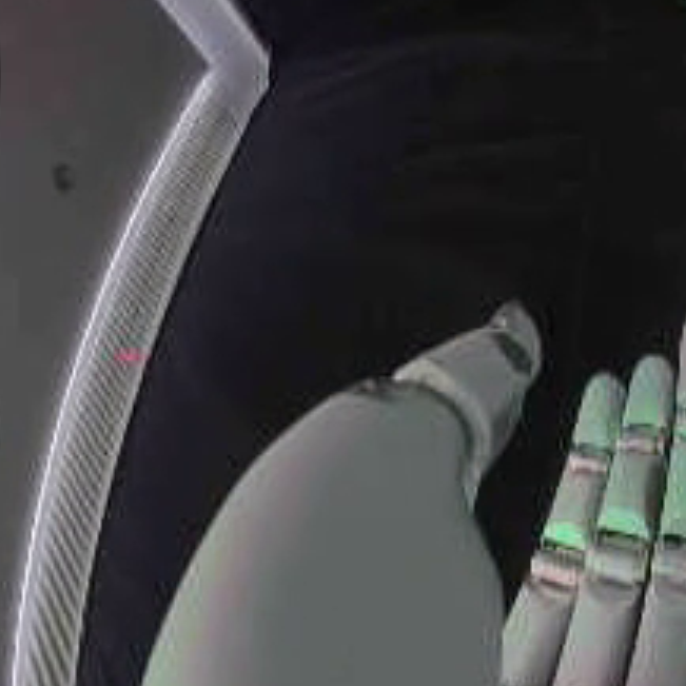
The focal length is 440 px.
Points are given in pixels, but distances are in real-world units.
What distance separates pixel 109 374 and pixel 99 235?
0.379m

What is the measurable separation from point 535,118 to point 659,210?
0.347m

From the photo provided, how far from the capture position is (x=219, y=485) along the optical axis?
3.186 ft

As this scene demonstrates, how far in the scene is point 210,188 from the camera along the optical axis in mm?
1629

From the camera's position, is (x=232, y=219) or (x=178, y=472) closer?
(x=178, y=472)

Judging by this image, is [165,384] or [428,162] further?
[165,384]

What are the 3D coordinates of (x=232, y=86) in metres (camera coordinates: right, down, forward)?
(-0.481, -0.840, 1.695)

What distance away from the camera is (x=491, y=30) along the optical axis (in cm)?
107.6

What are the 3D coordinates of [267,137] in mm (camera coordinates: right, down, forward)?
(-291, -596, 1539)

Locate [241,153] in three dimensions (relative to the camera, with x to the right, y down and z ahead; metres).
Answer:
(-0.399, -0.579, 1.618)

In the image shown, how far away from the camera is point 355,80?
134.4cm

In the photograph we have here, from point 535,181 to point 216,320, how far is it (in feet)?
2.923

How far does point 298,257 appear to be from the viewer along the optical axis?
1.117 metres

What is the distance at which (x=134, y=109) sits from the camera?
1483 millimetres

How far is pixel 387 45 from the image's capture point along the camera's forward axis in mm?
1338

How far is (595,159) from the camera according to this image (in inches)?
28.25

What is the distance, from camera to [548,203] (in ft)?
2.431

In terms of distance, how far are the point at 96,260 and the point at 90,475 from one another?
562mm

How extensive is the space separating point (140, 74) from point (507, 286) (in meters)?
1.505

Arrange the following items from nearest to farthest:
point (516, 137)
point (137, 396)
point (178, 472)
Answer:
1. point (516, 137)
2. point (178, 472)
3. point (137, 396)

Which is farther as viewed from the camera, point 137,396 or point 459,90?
point 137,396

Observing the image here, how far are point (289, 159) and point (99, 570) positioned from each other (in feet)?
3.923

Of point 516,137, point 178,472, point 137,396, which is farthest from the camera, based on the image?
point 137,396
